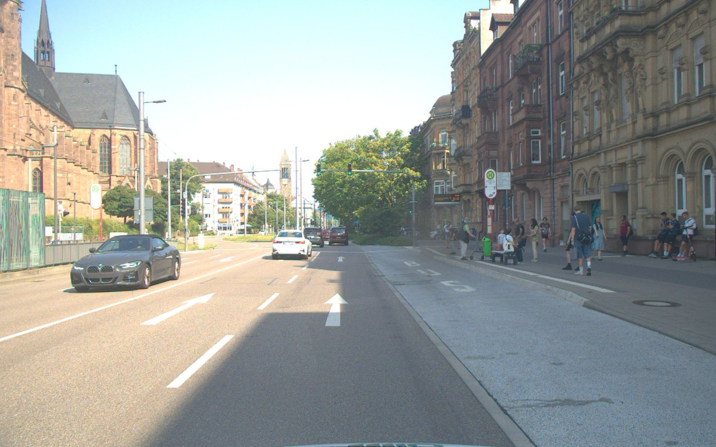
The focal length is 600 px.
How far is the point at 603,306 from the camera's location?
10.3m

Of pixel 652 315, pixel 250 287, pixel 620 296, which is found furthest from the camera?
pixel 250 287

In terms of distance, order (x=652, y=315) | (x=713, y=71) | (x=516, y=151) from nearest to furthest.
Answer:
(x=652, y=315) < (x=713, y=71) < (x=516, y=151)

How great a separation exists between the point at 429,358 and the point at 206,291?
9369 mm

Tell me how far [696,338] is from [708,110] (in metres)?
17.0

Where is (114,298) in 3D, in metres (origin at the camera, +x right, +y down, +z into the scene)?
(-5.65, 1.71, 13.67)

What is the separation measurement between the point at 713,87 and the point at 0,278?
81.9 feet

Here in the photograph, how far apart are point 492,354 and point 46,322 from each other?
291 inches

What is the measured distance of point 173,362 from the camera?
22.5ft

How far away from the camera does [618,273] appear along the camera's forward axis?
671 inches

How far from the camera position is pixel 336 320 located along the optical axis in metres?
10.3

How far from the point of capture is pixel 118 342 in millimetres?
7981

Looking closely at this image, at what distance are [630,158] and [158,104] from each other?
2498 centimetres

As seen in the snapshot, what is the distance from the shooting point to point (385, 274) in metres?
21.0

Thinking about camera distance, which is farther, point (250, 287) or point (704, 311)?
point (250, 287)

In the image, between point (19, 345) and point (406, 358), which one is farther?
point (19, 345)

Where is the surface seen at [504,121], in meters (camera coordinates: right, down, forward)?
(11.31, -7.51, 48.33)

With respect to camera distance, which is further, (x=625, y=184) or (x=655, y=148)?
(x=625, y=184)

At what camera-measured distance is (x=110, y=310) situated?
1138cm

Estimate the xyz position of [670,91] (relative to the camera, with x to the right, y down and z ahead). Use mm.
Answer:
(12354, -4921, 24236)

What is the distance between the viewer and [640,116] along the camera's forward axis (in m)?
25.8

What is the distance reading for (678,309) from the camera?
9.66 meters

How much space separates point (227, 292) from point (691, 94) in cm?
1871
